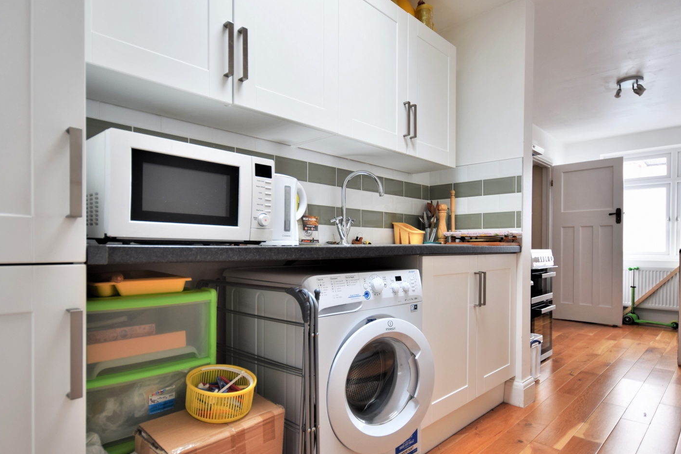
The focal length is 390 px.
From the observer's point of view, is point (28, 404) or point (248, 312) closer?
point (28, 404)

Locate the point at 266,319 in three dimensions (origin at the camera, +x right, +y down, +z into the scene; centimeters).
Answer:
(-25, 31, 130)

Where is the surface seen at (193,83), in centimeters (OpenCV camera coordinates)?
(-49, -47, 135)

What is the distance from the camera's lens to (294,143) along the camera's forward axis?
77.7 inches

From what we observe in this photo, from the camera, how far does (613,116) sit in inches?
188

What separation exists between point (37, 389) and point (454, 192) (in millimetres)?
2430

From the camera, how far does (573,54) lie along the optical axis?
3.26m

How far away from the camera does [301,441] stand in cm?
109

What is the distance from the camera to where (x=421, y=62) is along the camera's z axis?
230 centimetres

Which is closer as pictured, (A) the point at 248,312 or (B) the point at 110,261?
(B) the point at 110,261

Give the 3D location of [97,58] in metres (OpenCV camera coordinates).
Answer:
(-0.69, -0.47, 1.16)

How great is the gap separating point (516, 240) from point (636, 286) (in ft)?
13.1

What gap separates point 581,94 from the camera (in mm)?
4090

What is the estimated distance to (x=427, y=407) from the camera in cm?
149

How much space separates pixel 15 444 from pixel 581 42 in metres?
3.81

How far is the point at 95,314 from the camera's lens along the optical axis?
1022mm

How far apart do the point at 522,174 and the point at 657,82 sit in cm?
254

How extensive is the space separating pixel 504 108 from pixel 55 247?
245 cm

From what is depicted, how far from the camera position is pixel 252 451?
1020 mm

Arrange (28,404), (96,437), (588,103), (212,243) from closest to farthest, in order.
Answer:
(28,404)
(96,437)
(212,243)
(588,103)

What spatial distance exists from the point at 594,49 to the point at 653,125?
2785 millimetres

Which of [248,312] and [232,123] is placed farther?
[232,123]

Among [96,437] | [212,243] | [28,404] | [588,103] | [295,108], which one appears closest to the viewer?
[28,404]
